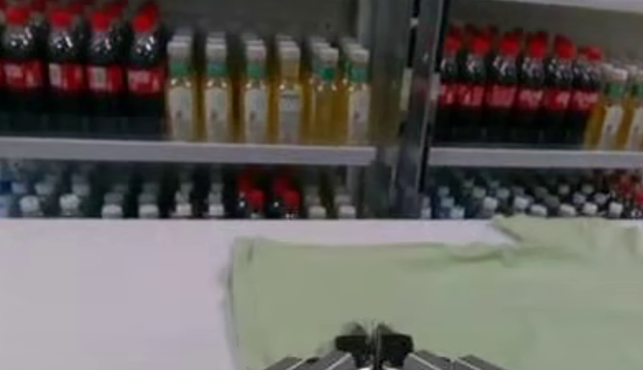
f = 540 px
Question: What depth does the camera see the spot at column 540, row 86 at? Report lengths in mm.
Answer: ~1209 mm

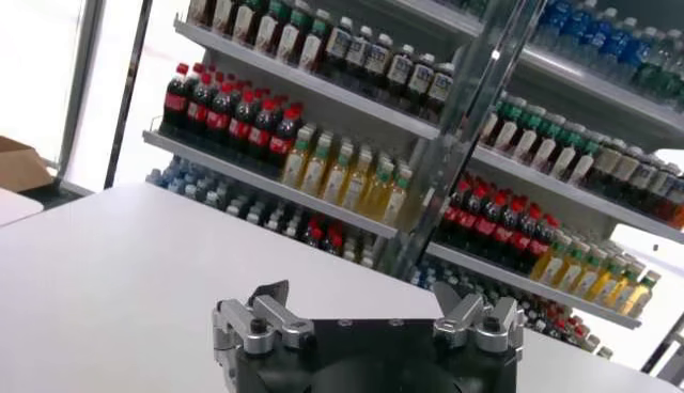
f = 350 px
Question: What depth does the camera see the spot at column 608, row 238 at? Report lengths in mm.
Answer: ~1572 mm

